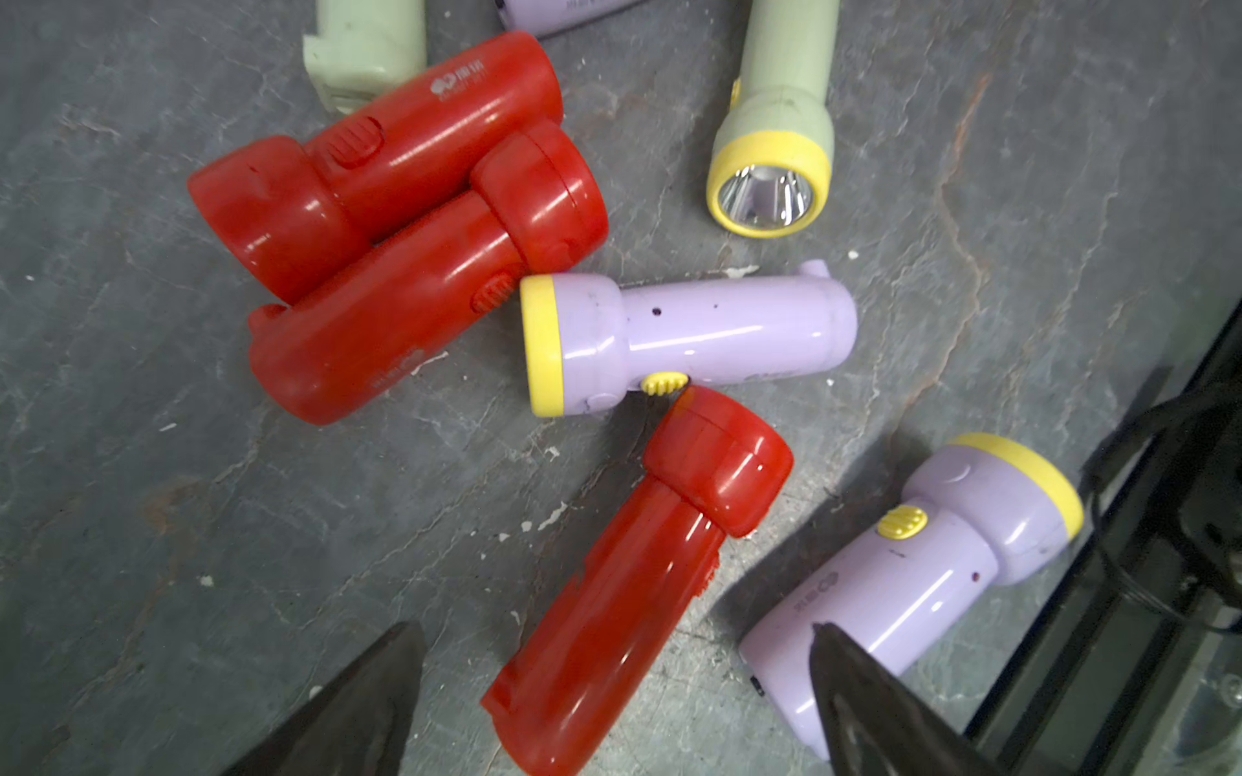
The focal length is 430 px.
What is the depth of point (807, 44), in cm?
16.8
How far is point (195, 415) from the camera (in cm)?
15.7
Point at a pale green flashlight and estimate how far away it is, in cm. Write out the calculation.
Location: (770, 176)
Edges: (730, 111), (831, 122)
Size in pixels = √((831 − 730)² + (122 − 111)²) = 102 px
Physical size ≈ 3.6 cm
Depth = focal length × physical size ÷ size in pixels = 430 × 3.6 ÷ 102 = 15.2 cm
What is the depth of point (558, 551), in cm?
16.6
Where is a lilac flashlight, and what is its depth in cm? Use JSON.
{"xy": [614, 341], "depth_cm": 13.8}
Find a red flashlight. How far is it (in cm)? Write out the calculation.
Location: (718, 462)
Edges: (586, 558), (679, 618)
Size in pixels = √((679 − 586)² + (618 − 558)²) = 111 px
Physical size ≈ 3.4 cm
Depth = focal length × physical size ÷ size in pixels = 430 × 3.4 ÷ 111 = 13.2 cm
